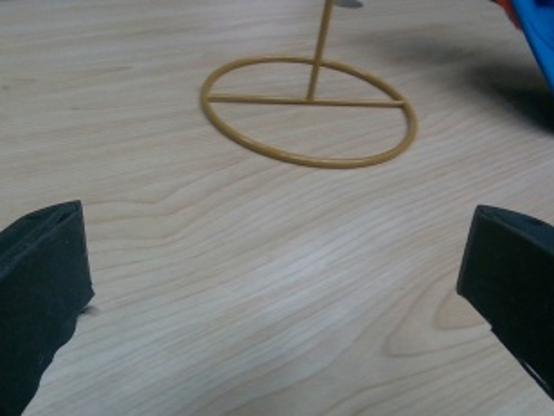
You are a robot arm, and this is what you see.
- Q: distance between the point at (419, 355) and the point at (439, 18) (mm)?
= 486
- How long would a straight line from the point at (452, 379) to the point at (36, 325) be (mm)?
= 144
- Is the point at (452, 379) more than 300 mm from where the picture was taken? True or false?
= false
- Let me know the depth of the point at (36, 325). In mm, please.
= 65
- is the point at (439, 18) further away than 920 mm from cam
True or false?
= false
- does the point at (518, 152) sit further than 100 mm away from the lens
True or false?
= true
